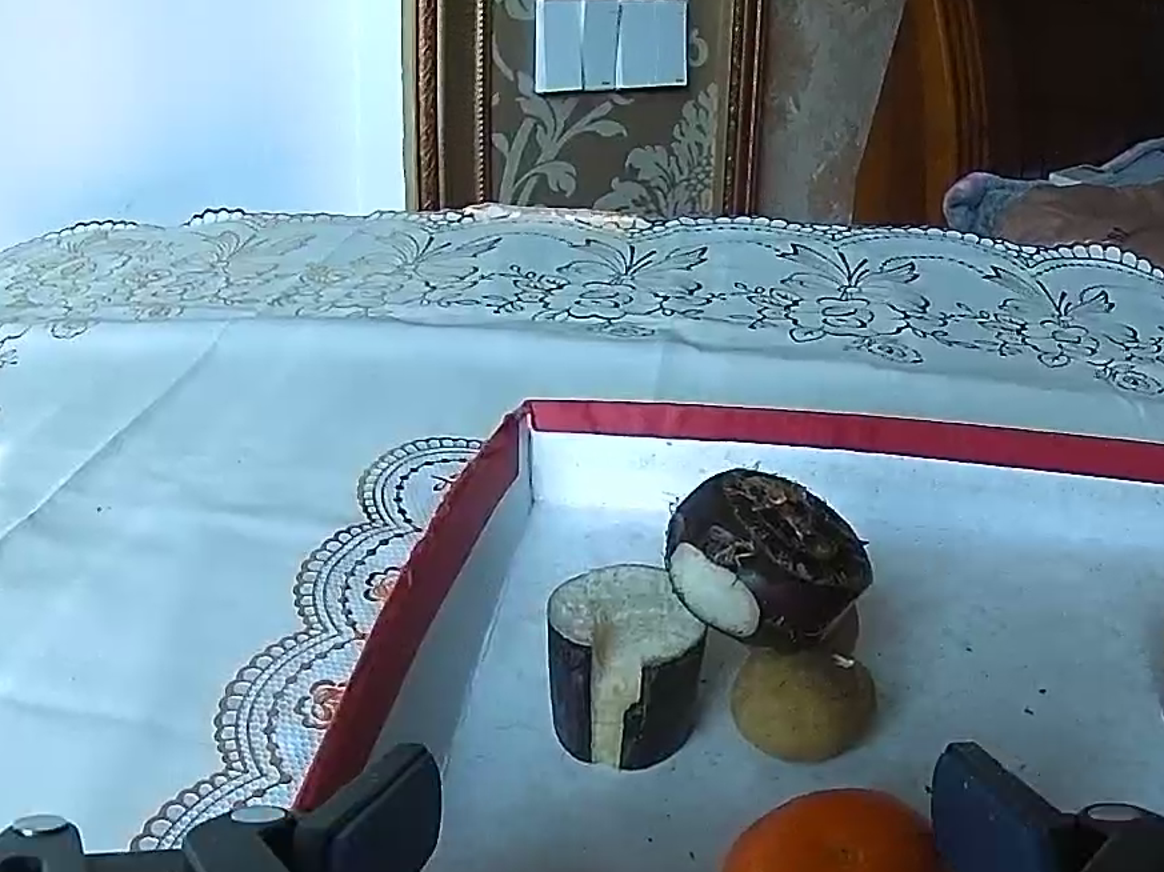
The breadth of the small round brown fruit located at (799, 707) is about 3.1 cm.
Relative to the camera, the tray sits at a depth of 28.9 cm.
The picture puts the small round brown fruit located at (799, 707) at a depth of 20.6 cm.
